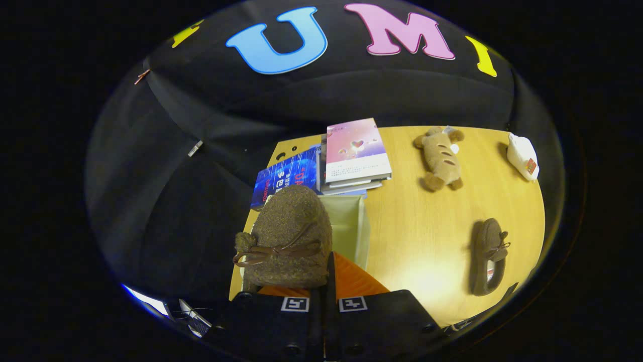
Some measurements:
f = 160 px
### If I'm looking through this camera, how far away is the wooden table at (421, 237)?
Roughly 33.4 cm.

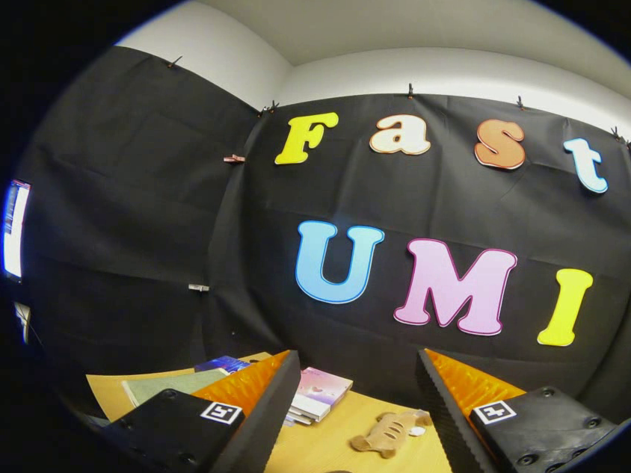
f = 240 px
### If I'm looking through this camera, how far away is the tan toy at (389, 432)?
Roughly 35.7 cm.

